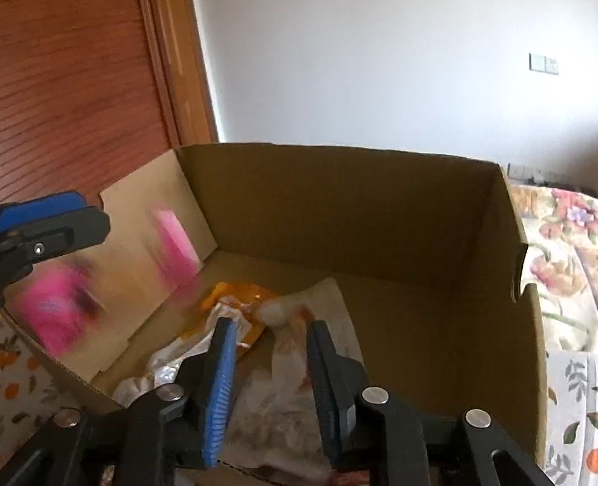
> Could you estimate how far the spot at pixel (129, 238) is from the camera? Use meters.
Close to 0.281 m.
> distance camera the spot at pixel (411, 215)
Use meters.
It's roughly 0.265 m from the lens.
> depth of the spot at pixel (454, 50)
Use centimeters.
Approximately 139.6 cm.
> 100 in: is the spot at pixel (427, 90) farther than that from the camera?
No
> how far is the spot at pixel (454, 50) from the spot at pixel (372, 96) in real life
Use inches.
approx 20.9 in
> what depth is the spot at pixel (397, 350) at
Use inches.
Approximately 9.6 in.
